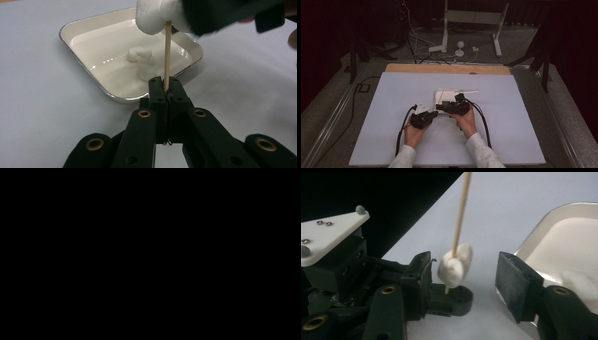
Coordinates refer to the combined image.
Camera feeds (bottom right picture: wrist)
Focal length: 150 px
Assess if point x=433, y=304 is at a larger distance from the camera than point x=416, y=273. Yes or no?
yes
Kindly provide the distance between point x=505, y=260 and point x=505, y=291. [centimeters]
1.9
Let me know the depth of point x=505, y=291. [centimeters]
9.4
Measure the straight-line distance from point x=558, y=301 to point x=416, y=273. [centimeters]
6.4
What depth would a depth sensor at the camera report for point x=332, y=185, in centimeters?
69.5
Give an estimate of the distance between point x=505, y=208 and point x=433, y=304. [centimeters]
21.6
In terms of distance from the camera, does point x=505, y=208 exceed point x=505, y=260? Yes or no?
yes
